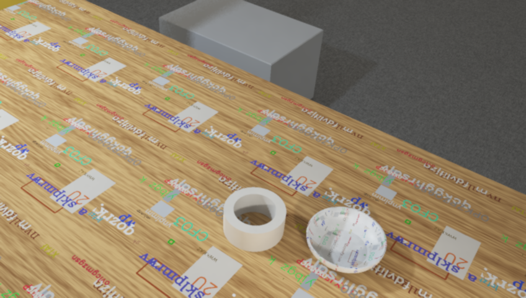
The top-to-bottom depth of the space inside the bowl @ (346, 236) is 0.032 meters.
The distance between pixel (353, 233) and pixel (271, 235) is 0.159 meters.
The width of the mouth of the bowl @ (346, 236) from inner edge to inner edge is 0.133 meters.
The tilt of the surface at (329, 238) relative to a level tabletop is 0 degrees.
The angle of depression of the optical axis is 40 degrees.
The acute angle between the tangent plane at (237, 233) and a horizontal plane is 90 degrees.
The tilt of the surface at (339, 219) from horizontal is 44 degrees.
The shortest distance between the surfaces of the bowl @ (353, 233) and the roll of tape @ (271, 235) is 0.040 meters.
